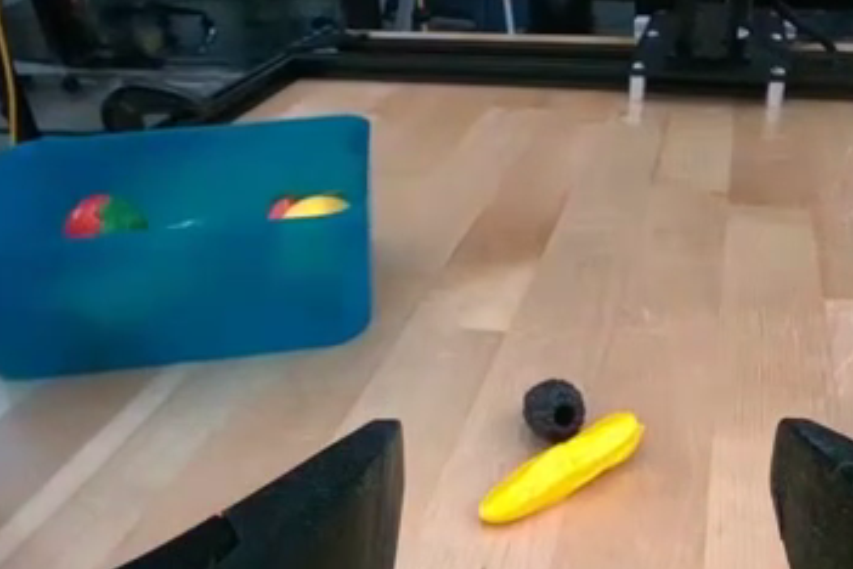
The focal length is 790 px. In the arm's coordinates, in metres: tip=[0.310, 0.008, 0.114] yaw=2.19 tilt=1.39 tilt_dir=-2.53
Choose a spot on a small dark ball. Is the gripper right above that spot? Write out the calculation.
Small dark ball: pixel (555, 402)
Where the gripper would land: below the image
Offset right in the image ≈ 0.008 m
Offset up in the image ≈ 0.143 m
Image right, in the arm's axes = (cos(yaw), sin(yaw)) = (cos(2.19), sin(2.19)) = (-0.580, 0.814)
Image up, in the arm's axes = (-sin(yaw), cos(yaw)) = (-0.814, -0.580)
Move = offset right · image right + offset up · image up = 0.008 · (-0.580, 0.814) + 0.143 · (-0.814, -0.580) = (-0.121, -0.076) m
Target = tip + move = (0.310, 0.008) + (-0.121, -0.076) = (0.189, -0.068) m
Distance to move = √((-0.121)² + (-0.076)²) = 0.143 m
Lined up (within 0.02 m)? 0.143 ≥ 0.02, so no
